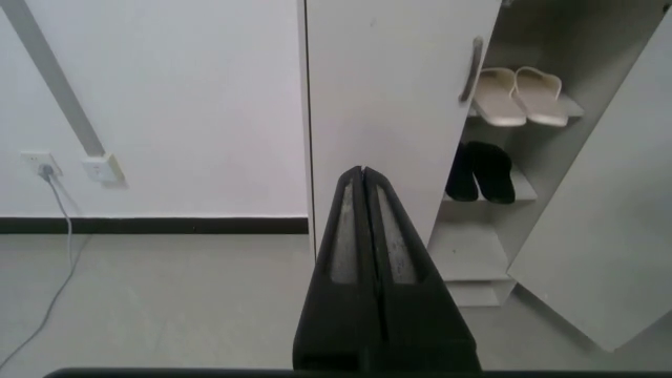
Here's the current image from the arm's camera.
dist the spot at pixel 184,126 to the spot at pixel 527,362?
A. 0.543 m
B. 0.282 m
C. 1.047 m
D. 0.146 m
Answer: C. 1.047 m
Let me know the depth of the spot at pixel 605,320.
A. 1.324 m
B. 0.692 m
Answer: B. 0.692 m
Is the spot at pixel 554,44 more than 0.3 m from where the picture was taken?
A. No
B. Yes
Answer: B. Yes
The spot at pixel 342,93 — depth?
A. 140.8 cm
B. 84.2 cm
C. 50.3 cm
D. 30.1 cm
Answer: C. 50.3 cm
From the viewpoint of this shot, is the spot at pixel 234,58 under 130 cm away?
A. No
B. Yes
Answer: B. Yes
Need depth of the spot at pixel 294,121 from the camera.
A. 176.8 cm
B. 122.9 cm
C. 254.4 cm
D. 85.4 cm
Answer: D. 85.4 cm
